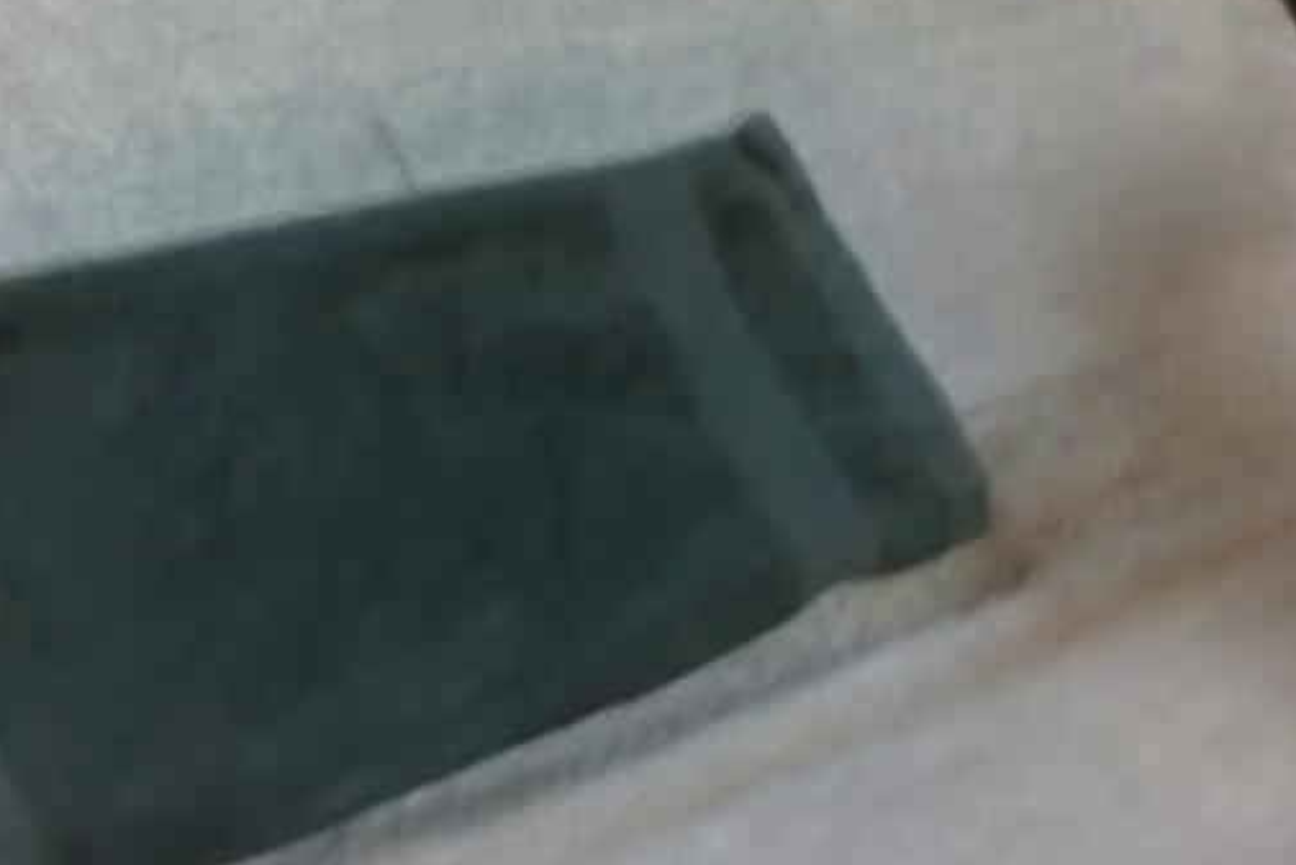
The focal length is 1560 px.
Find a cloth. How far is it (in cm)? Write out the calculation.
Position in the image: (255, 530)
Endpoints: (341, 216), (486, 756)
Size in the image = sqrt((486 - 341)^2 + (756 - 216)^2) = 559 px
True size ≈ 13.3 cm
Distance = focal length * true size / size in the image = 1560 * 13.3 / 559 = 37.1 cm
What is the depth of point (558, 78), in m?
0.41
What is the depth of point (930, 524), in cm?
43.1
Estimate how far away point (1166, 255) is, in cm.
52.0
